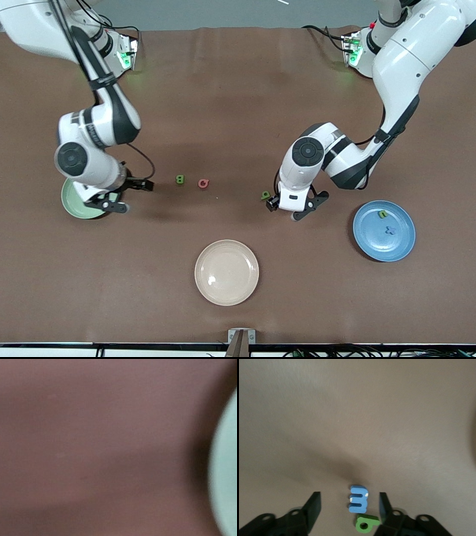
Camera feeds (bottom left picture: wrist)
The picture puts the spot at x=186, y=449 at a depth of 10 in.
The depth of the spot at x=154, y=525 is 10 in.
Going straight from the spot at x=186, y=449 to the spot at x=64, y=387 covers 4 in.
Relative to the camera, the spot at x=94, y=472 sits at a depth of 9 in.
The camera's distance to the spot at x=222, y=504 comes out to 9 in.
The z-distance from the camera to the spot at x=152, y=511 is 10 in.
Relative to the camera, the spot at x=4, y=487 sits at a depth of 9 in.
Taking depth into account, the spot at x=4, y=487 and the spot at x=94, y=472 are 3 in apart.
